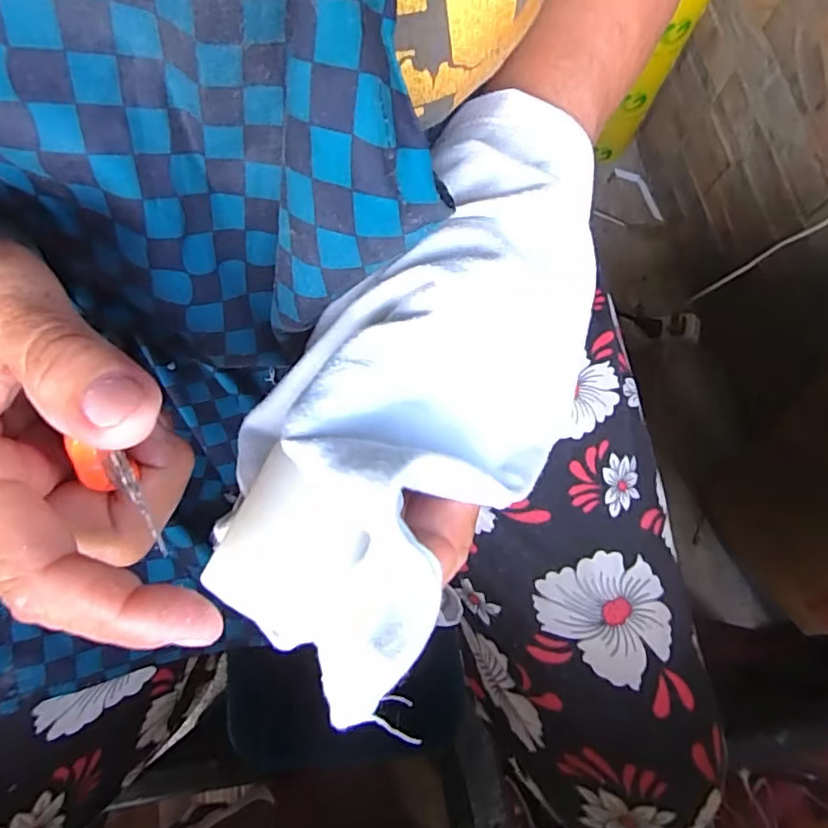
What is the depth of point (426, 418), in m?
0.124
